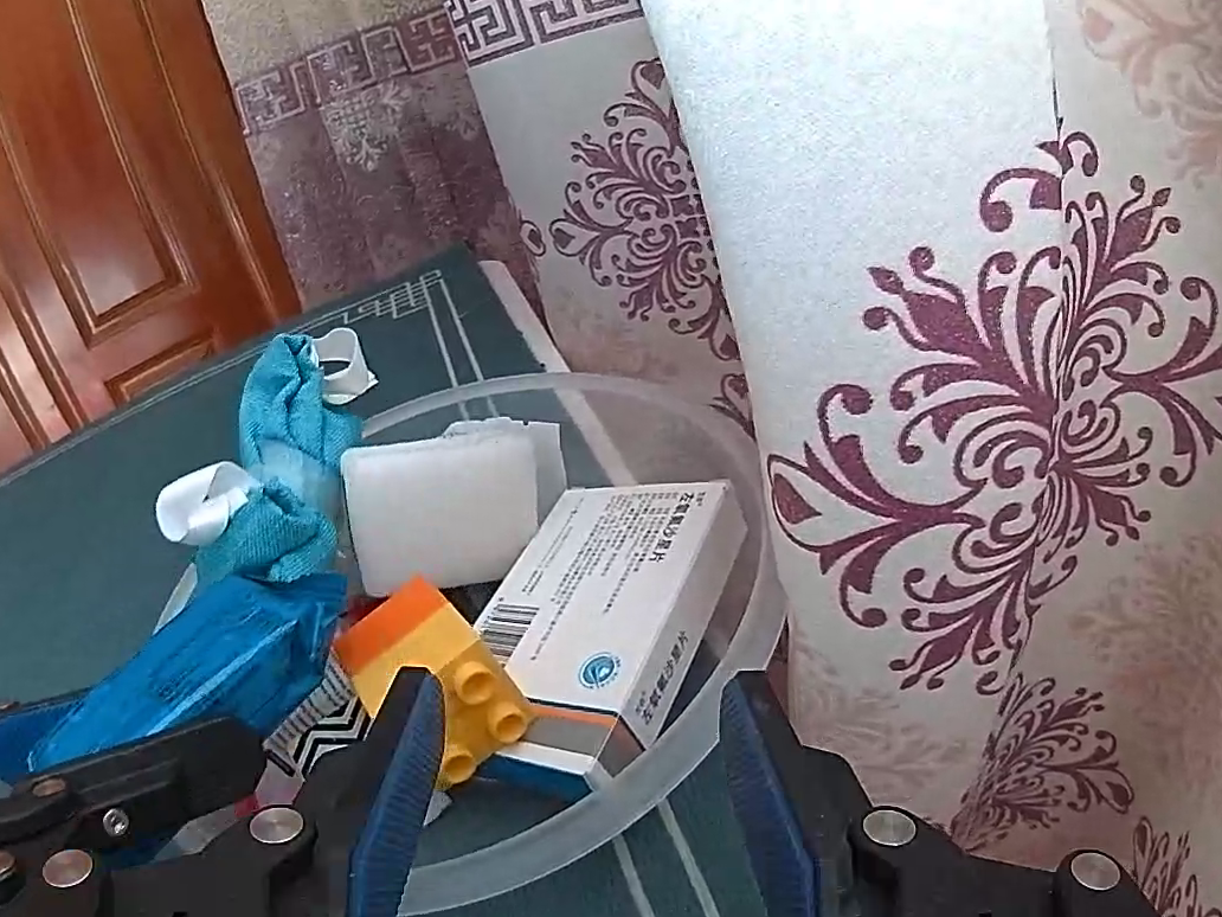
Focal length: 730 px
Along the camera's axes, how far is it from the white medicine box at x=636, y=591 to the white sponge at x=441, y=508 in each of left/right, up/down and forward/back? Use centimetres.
left 5.8 centimeters, up 2.2 centimeters and forward 2.7 centimeters
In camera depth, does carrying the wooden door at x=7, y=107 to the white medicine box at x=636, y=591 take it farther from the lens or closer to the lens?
closer
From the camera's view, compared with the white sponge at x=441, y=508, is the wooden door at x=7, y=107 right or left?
left
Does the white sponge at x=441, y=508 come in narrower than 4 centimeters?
nope
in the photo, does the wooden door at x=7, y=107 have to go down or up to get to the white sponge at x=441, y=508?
down
